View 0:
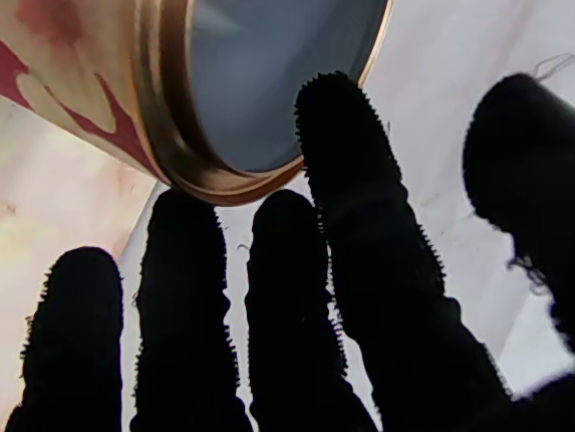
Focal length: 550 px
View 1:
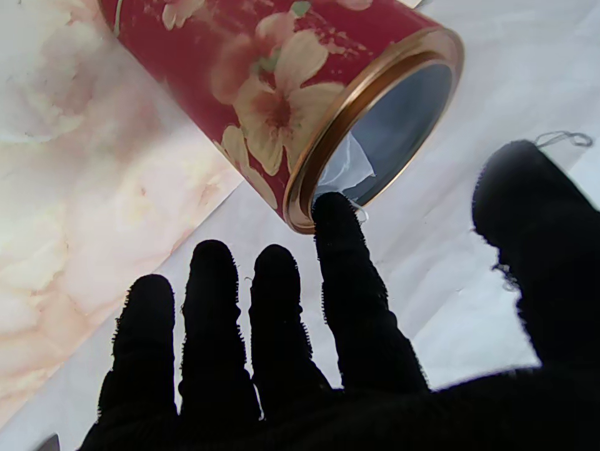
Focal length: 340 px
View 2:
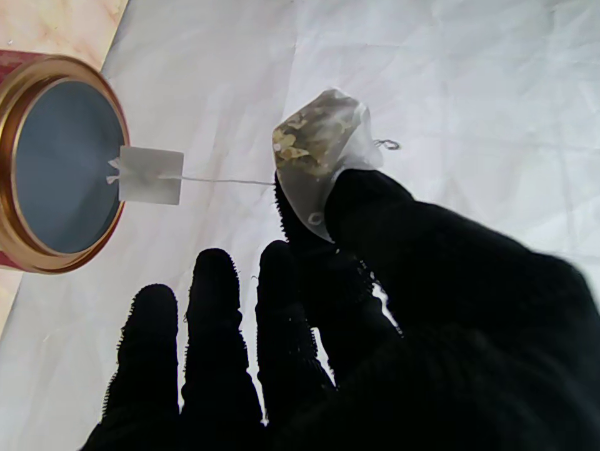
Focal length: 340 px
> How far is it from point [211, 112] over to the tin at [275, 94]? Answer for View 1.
3.6 centimeters.
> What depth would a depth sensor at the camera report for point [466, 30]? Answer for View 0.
30.7 centimeters.
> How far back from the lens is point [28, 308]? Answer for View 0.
33.3 centimeters.
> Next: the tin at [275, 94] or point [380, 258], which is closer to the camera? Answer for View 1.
The tin at [275, 94].
